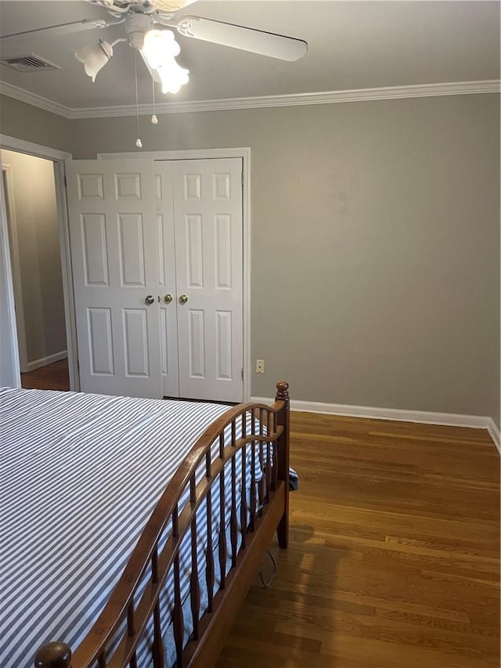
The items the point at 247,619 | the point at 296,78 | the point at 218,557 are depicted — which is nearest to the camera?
the point at 218,557

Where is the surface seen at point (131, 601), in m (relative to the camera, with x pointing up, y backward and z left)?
(-0.56, -1.03, 0.25)

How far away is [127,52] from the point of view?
9.03 feet

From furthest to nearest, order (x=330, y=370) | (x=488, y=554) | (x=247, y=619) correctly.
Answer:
(x=330, y=370) → (x=488, y=554) → (x=247, y=619)

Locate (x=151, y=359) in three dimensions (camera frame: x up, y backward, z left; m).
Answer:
(-0.21, -4.23, 0.85)

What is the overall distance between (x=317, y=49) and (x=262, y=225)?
141 centimetres

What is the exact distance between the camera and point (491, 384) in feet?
12.1

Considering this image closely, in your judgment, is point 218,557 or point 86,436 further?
point 86,436

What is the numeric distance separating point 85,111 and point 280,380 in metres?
2.74

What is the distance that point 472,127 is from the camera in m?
3.47

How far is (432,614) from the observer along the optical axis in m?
1.98

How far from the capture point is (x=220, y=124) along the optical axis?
3.88 m

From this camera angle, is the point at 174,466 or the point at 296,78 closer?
the point at 174,466

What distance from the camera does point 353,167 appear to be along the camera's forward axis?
3699 millimetres

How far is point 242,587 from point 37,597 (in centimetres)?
80

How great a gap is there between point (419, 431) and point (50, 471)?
2851mm

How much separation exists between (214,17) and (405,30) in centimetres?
96

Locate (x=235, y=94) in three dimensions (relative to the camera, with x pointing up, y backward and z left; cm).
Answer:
(176, -363, 11)

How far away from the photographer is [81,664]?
86 centimetres

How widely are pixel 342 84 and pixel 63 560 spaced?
3.35 metres

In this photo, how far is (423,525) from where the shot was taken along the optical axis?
101 inches

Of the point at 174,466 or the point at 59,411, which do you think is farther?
the point at 59,411

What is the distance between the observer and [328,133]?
12.1 feet
